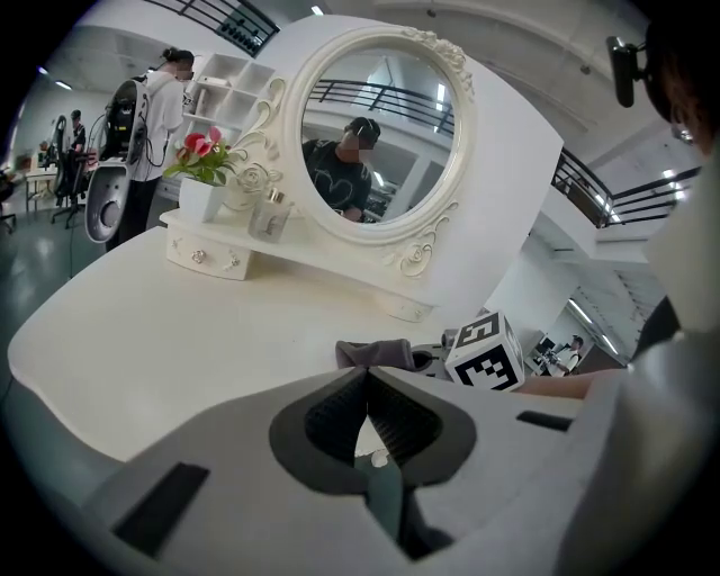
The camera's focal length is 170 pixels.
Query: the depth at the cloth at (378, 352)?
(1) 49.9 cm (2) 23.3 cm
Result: 2
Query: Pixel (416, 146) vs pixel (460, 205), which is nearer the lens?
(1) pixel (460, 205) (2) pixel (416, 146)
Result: 1
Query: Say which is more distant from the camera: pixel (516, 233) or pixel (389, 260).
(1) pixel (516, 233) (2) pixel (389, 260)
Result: 1
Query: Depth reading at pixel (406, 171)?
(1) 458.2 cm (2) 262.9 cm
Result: 2
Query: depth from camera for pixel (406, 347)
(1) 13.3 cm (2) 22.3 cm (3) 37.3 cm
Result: 2
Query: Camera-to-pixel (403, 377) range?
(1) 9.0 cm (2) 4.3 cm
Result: 1
